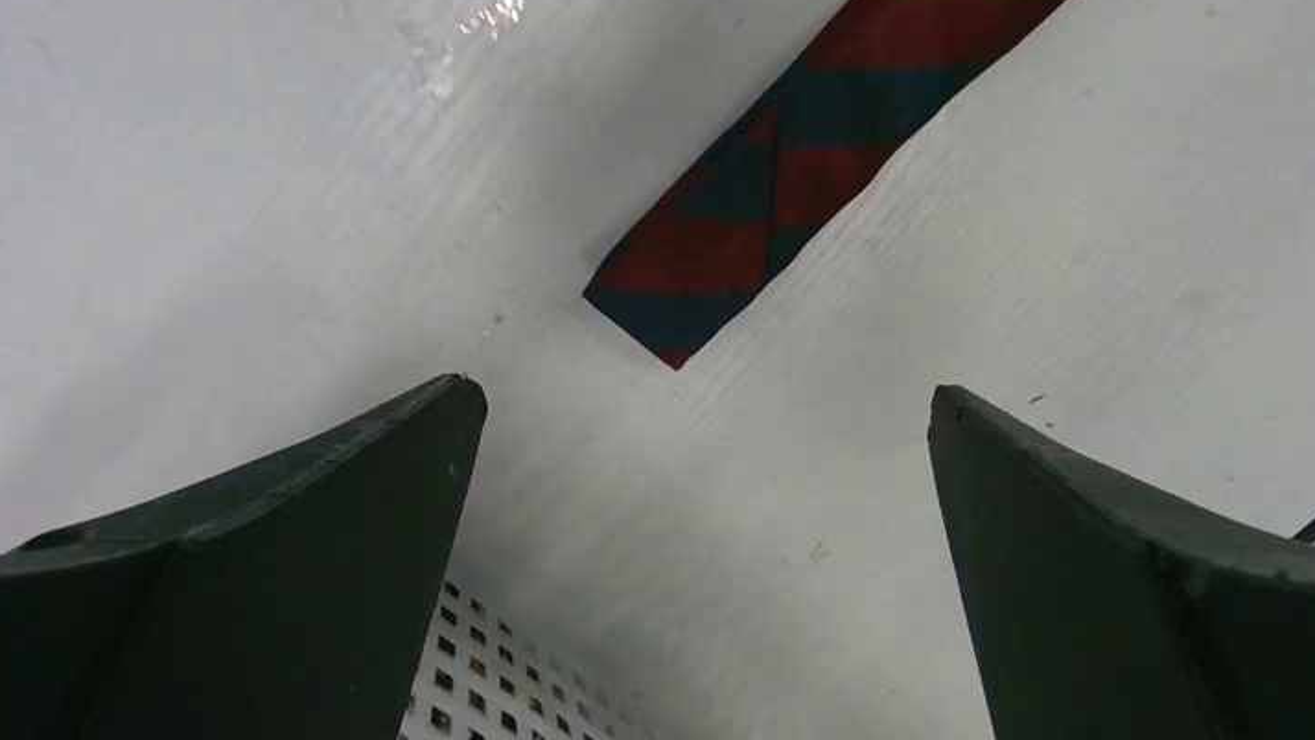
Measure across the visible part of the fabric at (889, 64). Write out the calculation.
Actual span ~ 3.7 cm
Opposite edges: (839, 11), (934, 111)
Apparent span = sqrt((934 - 839)**2 + (111 - 11)**2) = 138 px
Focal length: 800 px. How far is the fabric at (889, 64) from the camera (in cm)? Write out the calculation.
Depth = focal length * actual span / apparent span = 800 * 3.7 / 138 = 21.4 cm
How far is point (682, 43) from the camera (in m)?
0.20
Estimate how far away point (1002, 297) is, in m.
0.24
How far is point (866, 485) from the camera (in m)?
0.26
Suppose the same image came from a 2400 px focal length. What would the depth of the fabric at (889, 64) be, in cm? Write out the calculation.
Depth = focal length * actual span / apparent span = 2400 * 3.7 / 138 = 64.3 cm
